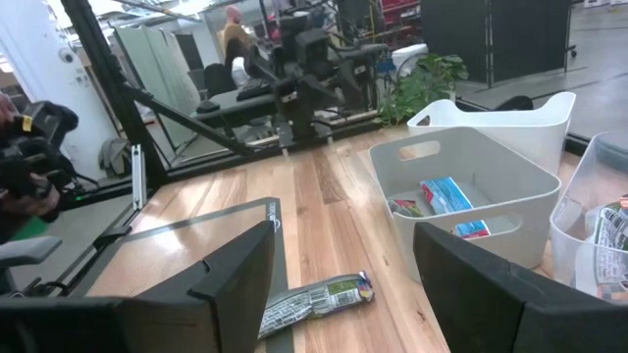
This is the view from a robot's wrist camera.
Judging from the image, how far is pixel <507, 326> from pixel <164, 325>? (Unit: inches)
The distance is about 2.5 in.

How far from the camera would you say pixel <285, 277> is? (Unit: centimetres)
Close to 35.5 cm.

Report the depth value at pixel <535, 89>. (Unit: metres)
Looks like 3.269 m.

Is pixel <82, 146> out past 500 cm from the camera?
no

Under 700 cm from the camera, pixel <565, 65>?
yes

